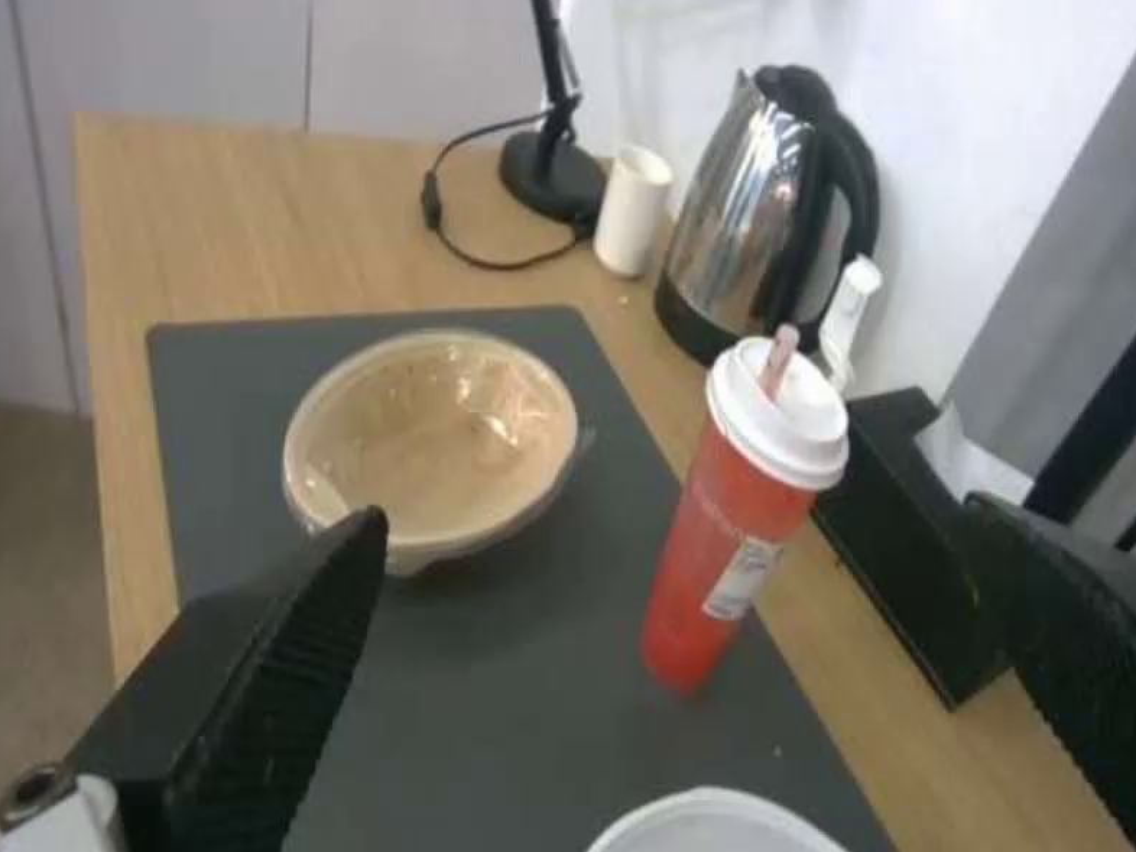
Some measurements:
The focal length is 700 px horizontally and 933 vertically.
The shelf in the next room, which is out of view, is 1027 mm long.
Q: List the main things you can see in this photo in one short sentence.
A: There is a table, a dark mat, a beige bowl, a red drink with a straw, a metal kettle, a white cylinder, a black lamp base with a cable, a black box-like object and part of a white container.
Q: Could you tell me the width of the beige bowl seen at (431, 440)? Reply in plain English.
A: Probably around 8.5 in.
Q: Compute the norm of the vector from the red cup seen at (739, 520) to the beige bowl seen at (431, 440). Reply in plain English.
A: Around 9.7 in.
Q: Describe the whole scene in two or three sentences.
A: A wooden table against a pale wall holds a dark grey mat with a beige bowl and a tall cup of red drink on it. Behind them are a shiny metal kettle, a white cylinder and the black base of a lamp with its cable. Dark gripper fingers reach in from the left and right edges, and part of a white round container shows at the bottom.
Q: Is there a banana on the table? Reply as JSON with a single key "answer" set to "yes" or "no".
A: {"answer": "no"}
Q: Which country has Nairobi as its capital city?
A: Kenya
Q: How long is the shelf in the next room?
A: 1027 mm
